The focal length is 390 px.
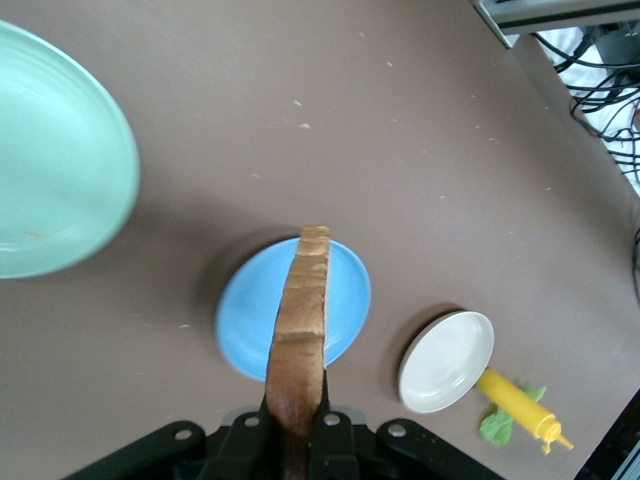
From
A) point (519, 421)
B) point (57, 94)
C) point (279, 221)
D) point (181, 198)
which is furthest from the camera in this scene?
point (519, 421)

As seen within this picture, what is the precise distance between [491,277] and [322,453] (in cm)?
63.1

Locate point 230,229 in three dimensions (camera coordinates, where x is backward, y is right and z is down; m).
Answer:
(-0.424, -0.101, -0.016)

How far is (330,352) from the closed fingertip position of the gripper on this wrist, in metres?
0.369

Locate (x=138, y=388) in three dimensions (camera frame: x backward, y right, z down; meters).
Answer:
(-0.443, -0.213, 0.166)

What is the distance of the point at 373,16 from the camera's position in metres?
0.406

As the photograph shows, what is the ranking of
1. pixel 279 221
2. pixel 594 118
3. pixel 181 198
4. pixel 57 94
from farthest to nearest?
pixel 594 118 > pixel 279 221 > pixel 181 198 > pixel 57 94

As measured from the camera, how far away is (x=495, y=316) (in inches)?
27.72

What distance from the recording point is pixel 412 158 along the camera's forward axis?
1.624 ft

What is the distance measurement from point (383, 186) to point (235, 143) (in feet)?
0.639

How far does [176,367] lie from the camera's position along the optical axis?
0.457 metres

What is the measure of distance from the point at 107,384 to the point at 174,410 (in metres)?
0.091

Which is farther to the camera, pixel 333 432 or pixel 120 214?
pixel 120 214

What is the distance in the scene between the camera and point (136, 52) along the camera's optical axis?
0.328 m

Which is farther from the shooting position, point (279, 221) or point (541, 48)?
point (541, 48)

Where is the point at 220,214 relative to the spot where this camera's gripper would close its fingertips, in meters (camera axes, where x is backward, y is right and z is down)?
(-0.249, -0.099, -0.094)

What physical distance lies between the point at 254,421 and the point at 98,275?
1.089 ft

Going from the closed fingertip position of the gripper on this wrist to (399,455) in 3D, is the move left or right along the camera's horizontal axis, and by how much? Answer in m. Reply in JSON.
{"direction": "right", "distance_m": 0.030}

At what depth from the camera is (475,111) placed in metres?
0.511

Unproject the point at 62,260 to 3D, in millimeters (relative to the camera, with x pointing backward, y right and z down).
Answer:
(-348, -236, 15)

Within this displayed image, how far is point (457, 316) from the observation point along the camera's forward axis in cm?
64.3

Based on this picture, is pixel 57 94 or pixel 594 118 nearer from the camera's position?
pixel 57 94

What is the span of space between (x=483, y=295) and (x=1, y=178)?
0.660m

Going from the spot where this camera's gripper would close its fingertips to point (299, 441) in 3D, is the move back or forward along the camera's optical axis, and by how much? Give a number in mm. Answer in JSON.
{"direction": "back", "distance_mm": 51}

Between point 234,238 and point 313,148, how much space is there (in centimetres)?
13.3

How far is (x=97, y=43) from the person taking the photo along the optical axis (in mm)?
315

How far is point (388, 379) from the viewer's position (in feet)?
2.087
